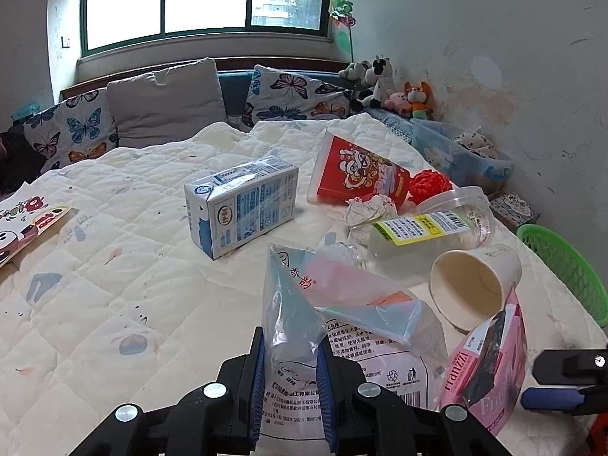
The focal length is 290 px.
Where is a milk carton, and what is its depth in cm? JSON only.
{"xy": [242, 206], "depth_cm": 25.1}
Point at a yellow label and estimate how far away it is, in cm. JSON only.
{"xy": [424, 230], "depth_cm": 22.6}
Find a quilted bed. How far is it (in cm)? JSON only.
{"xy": [76, 297], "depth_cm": 22.0}
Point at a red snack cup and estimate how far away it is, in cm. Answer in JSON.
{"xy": [359, 174], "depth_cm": 30.6}
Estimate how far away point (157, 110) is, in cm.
121.5
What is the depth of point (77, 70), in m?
1.374
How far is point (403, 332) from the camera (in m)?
0.136
